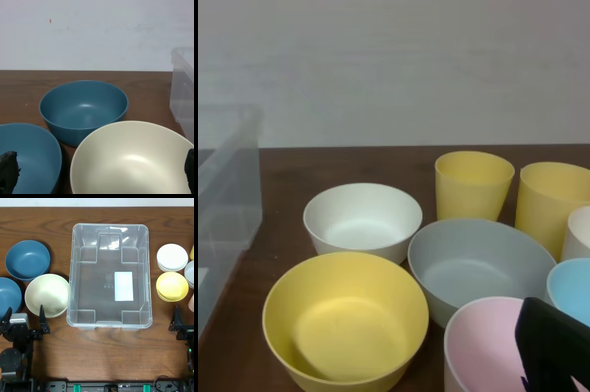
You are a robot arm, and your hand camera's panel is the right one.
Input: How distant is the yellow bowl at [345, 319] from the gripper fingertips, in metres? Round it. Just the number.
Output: 0.21
